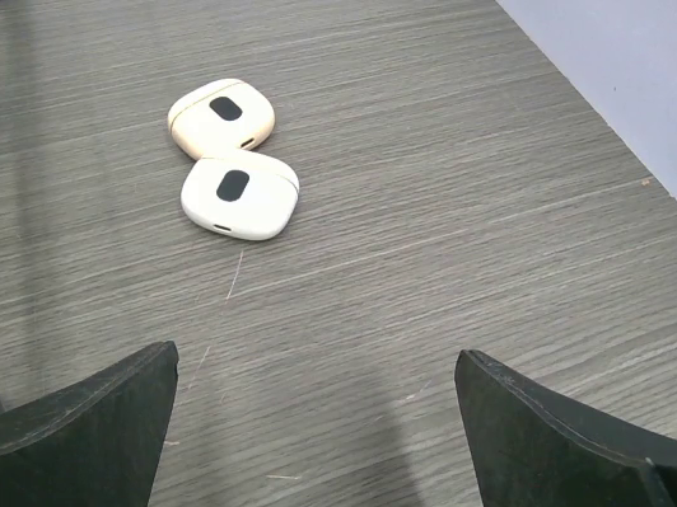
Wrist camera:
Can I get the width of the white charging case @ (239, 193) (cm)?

5.2 cm

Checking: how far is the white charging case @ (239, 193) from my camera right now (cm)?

22.8 cm

